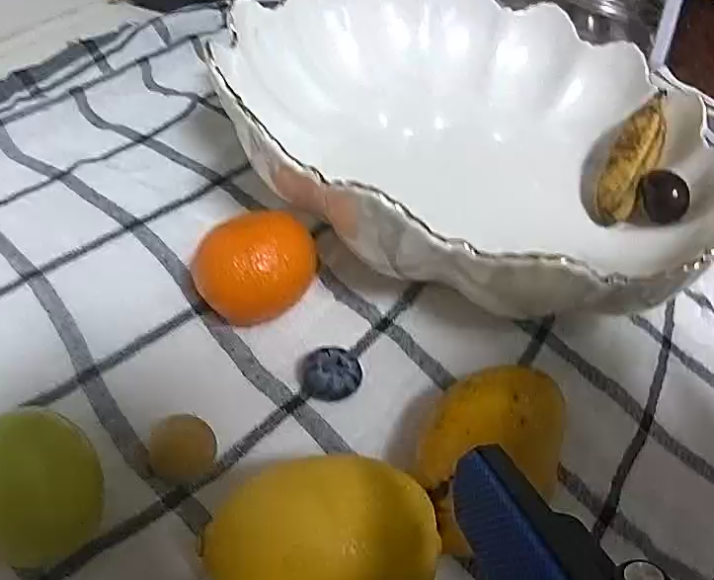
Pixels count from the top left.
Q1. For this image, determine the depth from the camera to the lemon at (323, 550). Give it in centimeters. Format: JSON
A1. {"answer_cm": 13.7}

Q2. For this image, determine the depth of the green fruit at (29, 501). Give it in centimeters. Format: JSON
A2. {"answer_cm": 13.8}

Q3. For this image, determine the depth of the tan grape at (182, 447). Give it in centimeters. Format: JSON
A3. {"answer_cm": 18.3}

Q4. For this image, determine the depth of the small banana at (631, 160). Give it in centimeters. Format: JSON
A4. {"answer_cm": 30.8}

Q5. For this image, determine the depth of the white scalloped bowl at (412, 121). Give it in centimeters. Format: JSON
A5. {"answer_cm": 36.5}

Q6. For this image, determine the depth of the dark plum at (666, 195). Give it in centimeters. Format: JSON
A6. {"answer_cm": 29.1}

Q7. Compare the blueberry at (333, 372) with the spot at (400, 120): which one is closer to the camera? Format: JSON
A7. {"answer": "blueberry at (333, 372)"}

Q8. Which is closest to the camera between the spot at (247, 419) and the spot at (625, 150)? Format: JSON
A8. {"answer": "spot at (247, 419)"}

